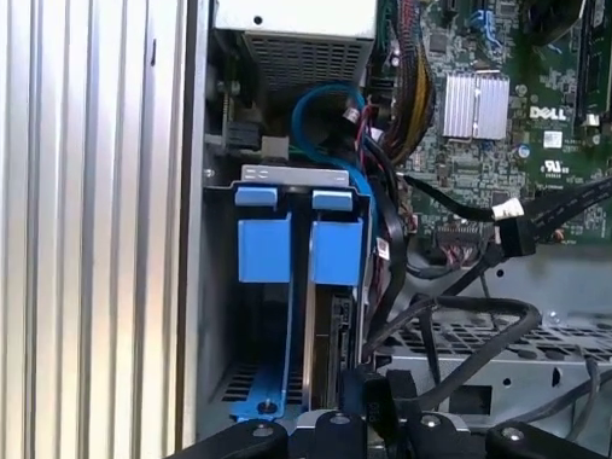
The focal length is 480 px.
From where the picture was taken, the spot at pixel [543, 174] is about 328 mm away.
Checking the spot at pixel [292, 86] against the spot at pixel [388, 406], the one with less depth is the spot at pixel [388, 406].
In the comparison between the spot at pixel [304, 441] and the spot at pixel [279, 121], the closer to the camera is the spot at pixel [304, 441].
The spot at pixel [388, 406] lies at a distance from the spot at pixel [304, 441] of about 36 mm.
